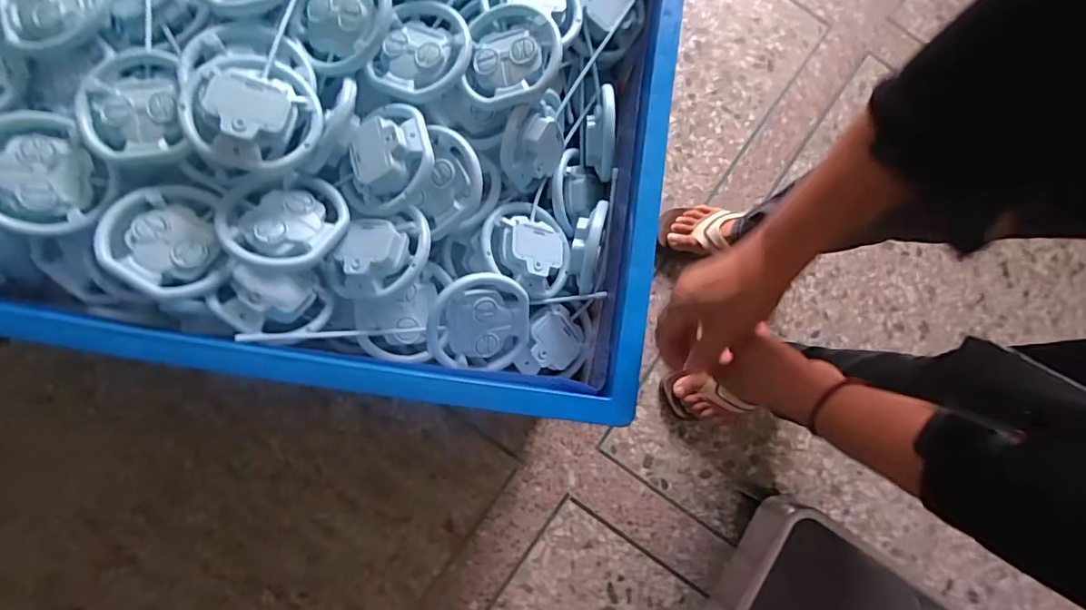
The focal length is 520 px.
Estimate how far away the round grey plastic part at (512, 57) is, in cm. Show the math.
Opposite edges: (504, 3), (504, 109)
True size: about 10.7 cm
Size in pixels = 109 - 3 = 106 px
Depth = focal length * true size / size in pixels = 520 * 10.7 / 106 = 52.5 cm
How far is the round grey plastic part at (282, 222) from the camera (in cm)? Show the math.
Opposite edges: (214, 222), (350, 222)
True size: about 12.7 cm
Size in pixels = 350 - 214 = 136 px
Depth = focal length * true size / size in pixels = 520 * 12.7 / 136 = 48.6 cm
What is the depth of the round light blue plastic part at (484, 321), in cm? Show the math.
Opposite edges: (426, 323), (530, 322)
True size: about 10.5 cm
Size in pixels = sqrt((530 - 426)^2 + (323 - 322)^2) = 104 px
Depth = focal length * true size / size in pixels = 520 * 10.5 / 104 = 52.5 cm
